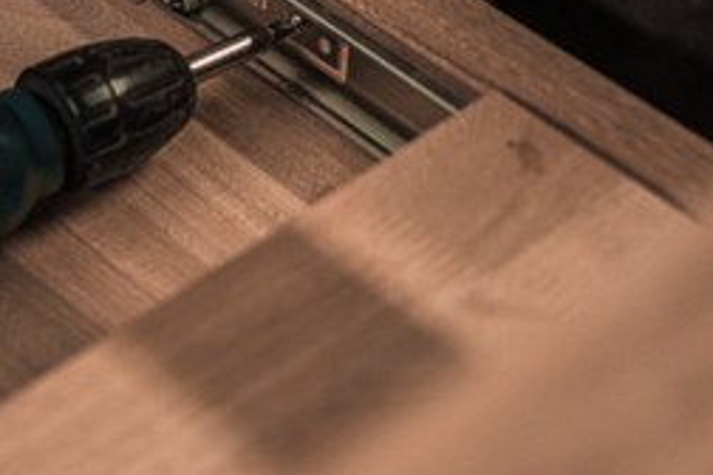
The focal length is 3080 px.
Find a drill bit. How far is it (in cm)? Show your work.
Position in the image: (241, 46)
Edge pixels: (190, 69), (301, 21)
Span in pixels = sqrt((301 - 190)^2 + (69 - 21)^2) = 121 px
True span: about 4.0 cm
Distance = focal length * true span / span in pixels = 3080 * 4.0 / 121 = 101.8 cm
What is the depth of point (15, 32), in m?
1.080
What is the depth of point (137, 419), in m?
0.886
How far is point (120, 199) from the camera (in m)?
1.015
